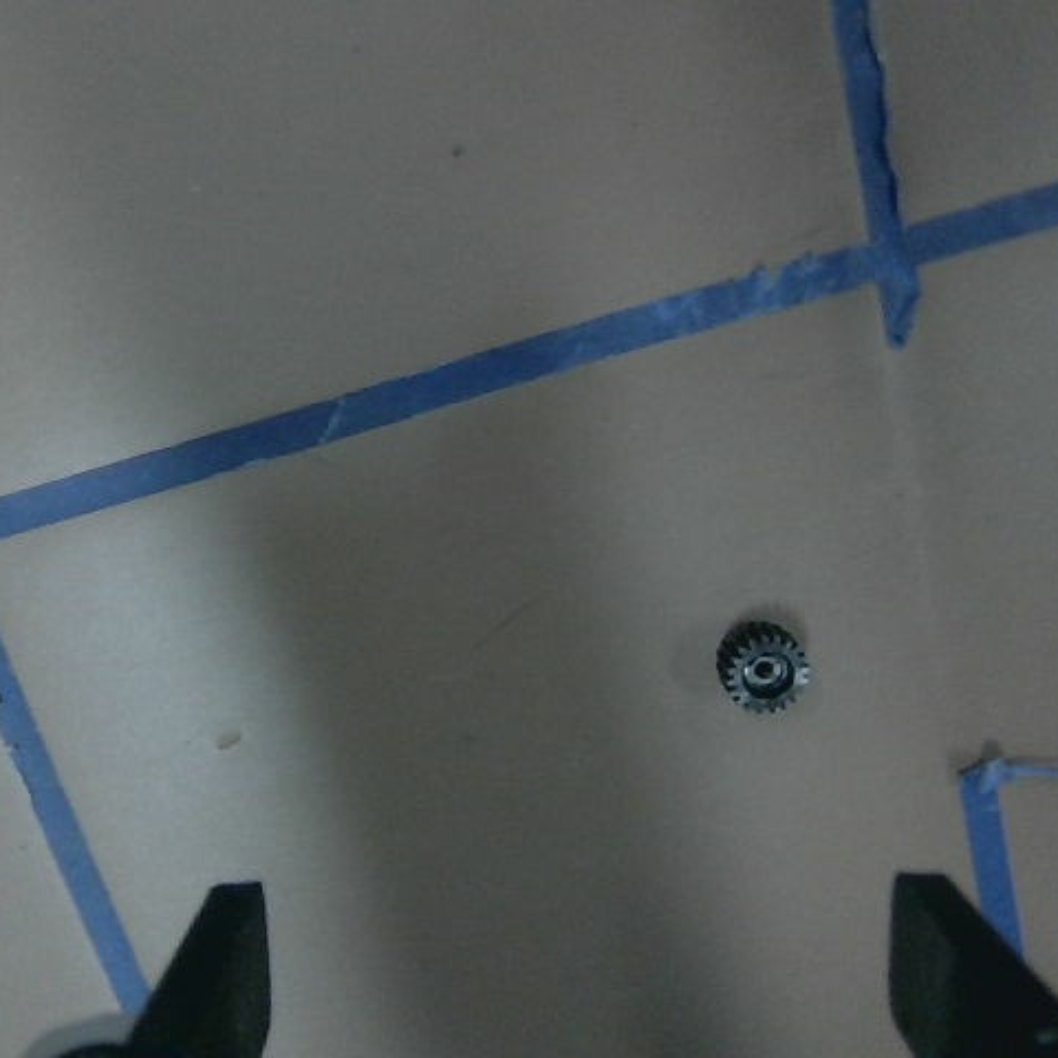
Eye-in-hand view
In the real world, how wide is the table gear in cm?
2.4
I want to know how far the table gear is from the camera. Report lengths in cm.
25.3
